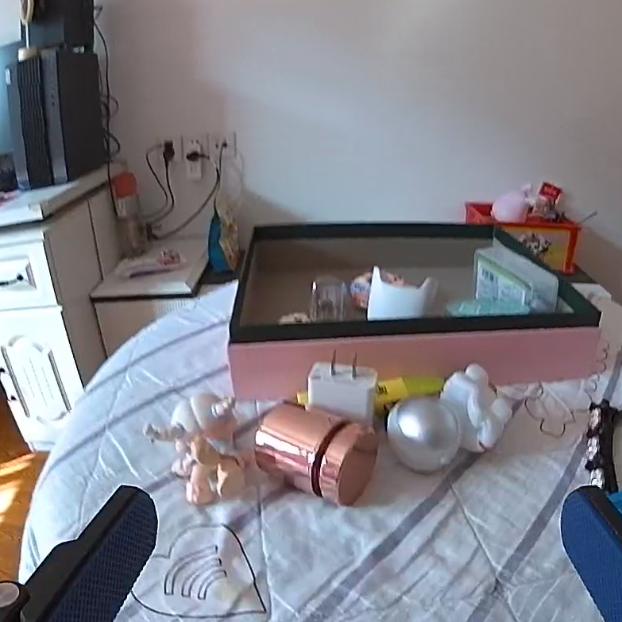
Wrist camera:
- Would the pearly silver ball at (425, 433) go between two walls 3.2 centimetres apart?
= no
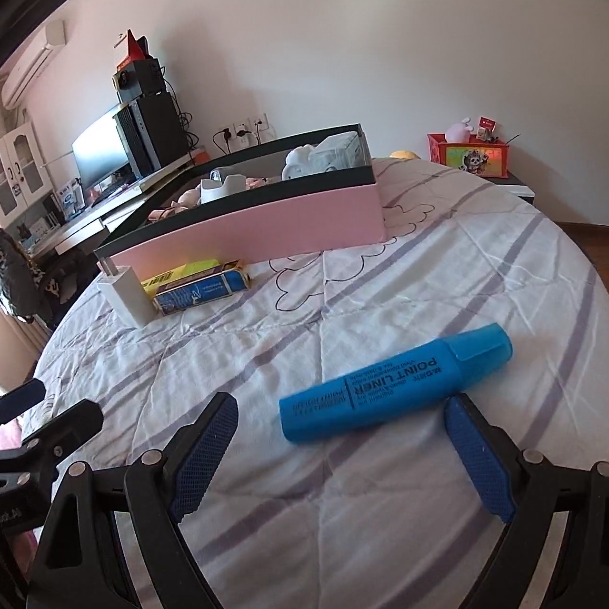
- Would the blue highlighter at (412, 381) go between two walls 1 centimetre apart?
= no
